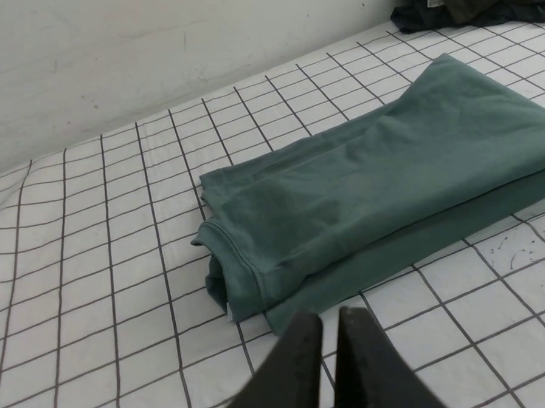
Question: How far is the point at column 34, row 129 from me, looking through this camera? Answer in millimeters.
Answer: 760 mm or so.

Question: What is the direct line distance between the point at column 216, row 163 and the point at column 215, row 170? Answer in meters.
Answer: Close to 0.026 m.

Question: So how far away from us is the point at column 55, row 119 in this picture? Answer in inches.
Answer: Depth: 30.0 in.

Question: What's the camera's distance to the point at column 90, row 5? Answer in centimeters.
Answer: 70.2 cm.

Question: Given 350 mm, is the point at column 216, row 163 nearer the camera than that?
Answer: No

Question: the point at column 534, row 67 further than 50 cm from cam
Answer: Yes

